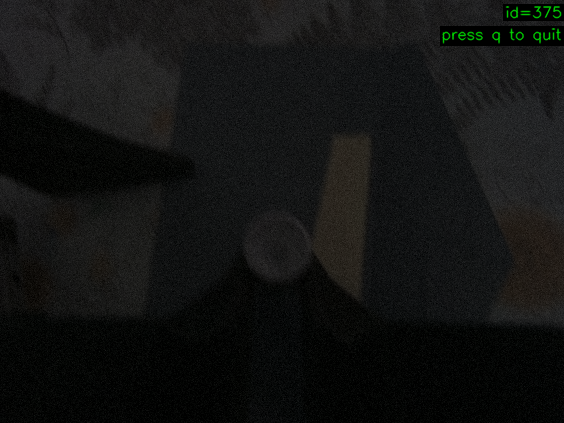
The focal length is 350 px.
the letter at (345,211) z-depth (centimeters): 17
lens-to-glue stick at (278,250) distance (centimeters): 10
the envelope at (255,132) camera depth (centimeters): 18
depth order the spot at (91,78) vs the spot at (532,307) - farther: spot at (91,78)
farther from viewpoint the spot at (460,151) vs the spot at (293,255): spot at (460,151)
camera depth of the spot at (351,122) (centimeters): 18
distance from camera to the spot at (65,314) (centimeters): 18
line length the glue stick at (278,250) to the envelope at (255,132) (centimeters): 10
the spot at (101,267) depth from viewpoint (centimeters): 18
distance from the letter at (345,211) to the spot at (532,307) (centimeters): 10
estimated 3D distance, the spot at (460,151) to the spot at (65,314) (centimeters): 22
